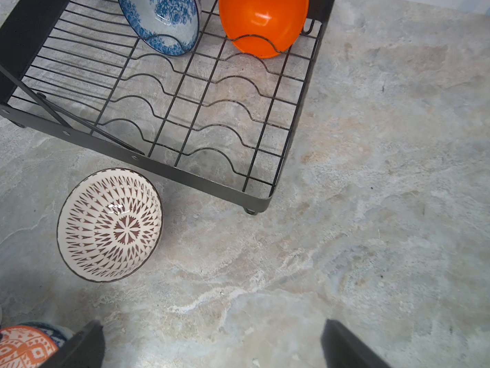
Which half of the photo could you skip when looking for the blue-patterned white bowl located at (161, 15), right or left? right
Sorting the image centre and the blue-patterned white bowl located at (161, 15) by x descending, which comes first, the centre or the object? the centre
